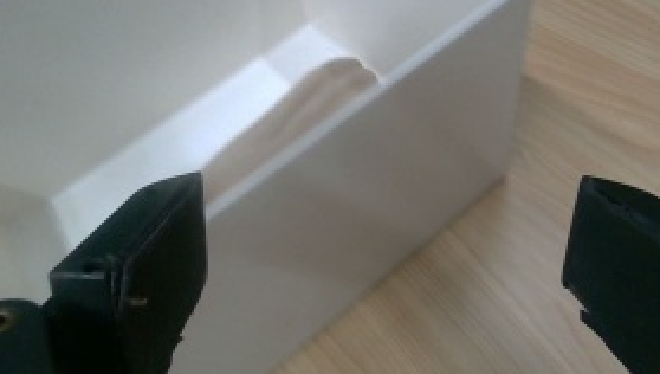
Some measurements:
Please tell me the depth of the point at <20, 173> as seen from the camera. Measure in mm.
347 millimetres
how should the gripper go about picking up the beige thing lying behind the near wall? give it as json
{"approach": "from above, clear of the wall", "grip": "gentle", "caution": "don't knock the wall on the way in or out"}
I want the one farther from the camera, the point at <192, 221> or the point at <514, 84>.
the point at <514, 84>
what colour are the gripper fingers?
the gripper fingers are black.
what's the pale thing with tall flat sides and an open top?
an open box or drawer
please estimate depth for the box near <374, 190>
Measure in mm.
223 millimetres
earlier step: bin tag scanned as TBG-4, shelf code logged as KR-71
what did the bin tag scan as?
TBG-4
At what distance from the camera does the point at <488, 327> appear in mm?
268 millimetres
